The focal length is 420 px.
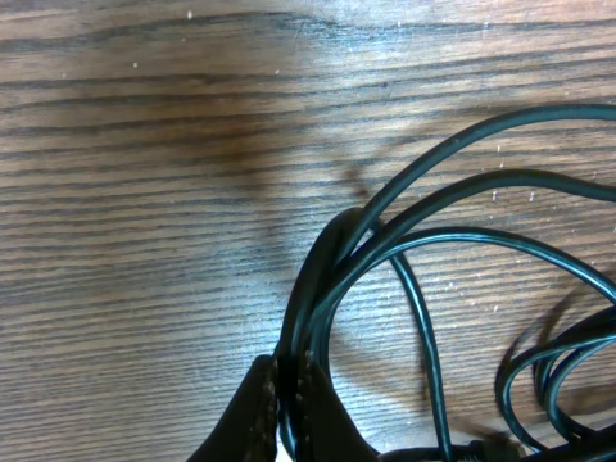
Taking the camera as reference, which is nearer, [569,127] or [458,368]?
[569,127]

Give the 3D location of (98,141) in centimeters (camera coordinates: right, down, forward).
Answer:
(-6.0, -2.5, 11.6)

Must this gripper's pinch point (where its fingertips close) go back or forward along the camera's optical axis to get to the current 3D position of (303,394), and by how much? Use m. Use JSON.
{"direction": "back", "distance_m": 0.021}

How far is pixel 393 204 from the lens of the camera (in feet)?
0.436

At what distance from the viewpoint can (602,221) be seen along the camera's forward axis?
14.4 cm

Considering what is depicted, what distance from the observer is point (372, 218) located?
0.122 m

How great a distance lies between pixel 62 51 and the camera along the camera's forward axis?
106 millimetres

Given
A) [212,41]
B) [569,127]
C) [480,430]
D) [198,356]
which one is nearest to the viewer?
[212,41]

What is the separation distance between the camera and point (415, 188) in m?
0.132

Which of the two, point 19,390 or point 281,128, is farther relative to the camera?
point 19,390

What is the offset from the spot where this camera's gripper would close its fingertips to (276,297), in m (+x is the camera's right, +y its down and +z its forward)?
(-0.007, -0.011, 0.048)

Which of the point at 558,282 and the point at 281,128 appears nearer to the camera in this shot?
the point at 281,128

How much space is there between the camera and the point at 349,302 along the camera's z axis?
14.6 cm

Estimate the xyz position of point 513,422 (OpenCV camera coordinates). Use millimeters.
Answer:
(85, 79, 174)

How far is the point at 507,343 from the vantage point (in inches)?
6.38

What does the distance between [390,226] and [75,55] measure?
3.85 inches

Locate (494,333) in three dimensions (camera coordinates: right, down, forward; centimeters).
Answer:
(7.0, 3.9, 15.9)

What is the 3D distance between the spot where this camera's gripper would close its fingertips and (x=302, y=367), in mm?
11

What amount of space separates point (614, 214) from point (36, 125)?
18.3 centimetres

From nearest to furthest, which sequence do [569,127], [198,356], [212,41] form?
[212,41], [569,127], [198,356]

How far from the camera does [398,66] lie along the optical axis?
117mm

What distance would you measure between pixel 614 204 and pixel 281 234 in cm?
11.2

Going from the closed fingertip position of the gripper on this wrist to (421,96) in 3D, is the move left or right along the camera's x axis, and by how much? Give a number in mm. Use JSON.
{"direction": "right", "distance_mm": 37}

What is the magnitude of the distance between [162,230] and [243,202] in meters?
0.027

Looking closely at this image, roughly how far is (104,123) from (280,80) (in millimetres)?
51

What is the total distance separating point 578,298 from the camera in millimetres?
157

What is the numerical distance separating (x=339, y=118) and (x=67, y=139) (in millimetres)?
77
